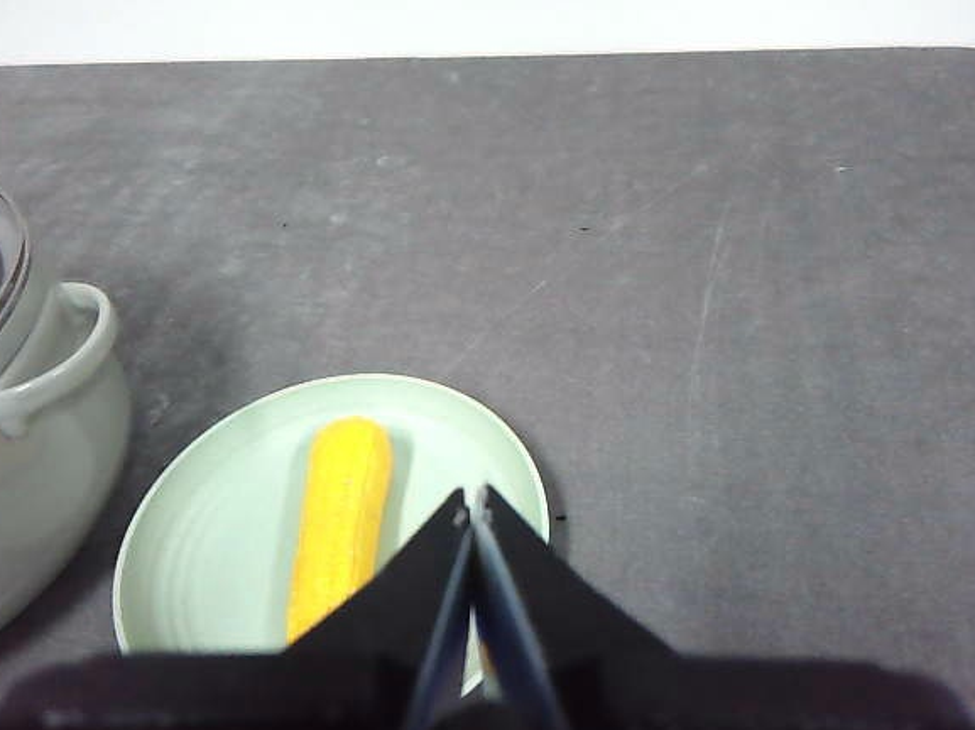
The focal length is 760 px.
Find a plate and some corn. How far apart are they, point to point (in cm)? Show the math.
Plate: pixel (210, 533), depth ≈ 38.3 cm
Corn: pixel (340, 522), depth ≈ 34.0 cm
Difference across the image ≈ 7.4 cm
Depth difference = 38.3 - 34.0 = 4.3 cm
Distance = √(difference across the image² + depth difference²) = √(7.4² + 4.3²) = 8.6 cm
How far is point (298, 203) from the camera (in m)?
0.597
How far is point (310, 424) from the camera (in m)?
0.420
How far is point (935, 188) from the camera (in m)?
0.550
